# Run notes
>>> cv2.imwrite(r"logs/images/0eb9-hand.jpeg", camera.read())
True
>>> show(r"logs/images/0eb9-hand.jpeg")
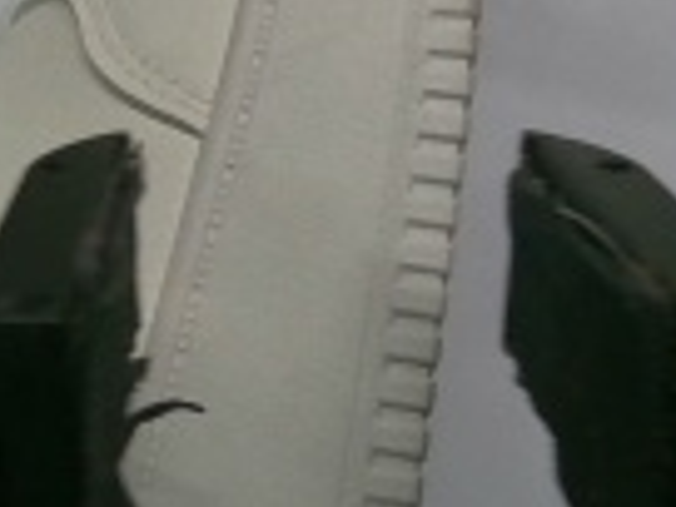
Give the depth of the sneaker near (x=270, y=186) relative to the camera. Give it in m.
0.129

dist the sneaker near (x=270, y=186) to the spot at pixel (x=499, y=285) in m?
0.109

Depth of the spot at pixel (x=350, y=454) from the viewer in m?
0.109

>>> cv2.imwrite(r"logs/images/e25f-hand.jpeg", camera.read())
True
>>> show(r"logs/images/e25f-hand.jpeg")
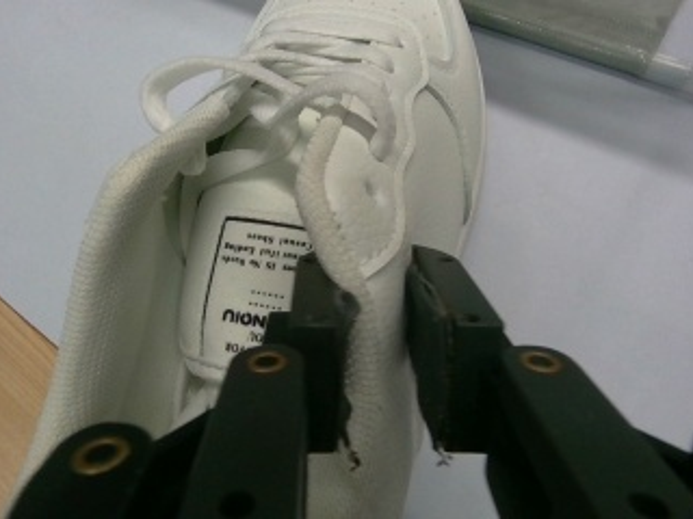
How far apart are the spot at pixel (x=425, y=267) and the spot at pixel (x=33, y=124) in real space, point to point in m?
0.263

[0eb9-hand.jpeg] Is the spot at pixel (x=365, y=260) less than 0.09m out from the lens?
no

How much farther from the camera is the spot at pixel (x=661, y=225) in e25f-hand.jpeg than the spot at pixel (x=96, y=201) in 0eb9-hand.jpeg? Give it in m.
0.099

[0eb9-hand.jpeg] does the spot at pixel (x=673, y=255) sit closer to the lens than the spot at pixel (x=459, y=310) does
yes

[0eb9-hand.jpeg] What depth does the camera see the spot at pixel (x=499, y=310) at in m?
0.227

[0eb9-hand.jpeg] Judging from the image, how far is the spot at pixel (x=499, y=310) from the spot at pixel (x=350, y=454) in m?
0.122

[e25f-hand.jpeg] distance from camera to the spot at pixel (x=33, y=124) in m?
0.256

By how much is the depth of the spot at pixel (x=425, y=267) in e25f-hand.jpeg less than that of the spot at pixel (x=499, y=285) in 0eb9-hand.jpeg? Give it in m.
0.136

